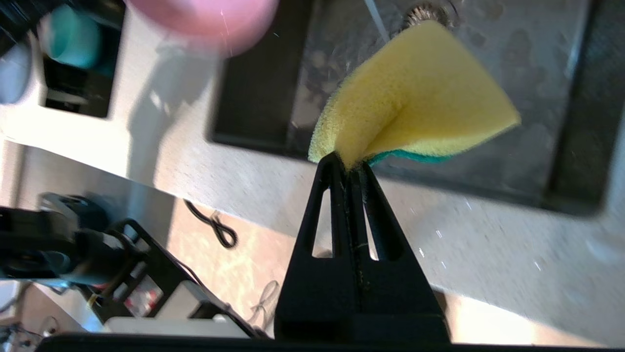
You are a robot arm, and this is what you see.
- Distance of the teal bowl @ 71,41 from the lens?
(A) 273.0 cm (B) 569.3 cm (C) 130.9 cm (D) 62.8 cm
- (D) 62.8 cm
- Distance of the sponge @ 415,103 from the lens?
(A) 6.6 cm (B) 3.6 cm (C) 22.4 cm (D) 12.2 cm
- (D) 12.2 cm
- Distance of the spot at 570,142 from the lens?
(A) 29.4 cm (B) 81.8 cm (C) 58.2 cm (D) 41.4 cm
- (D) 41.4 cm
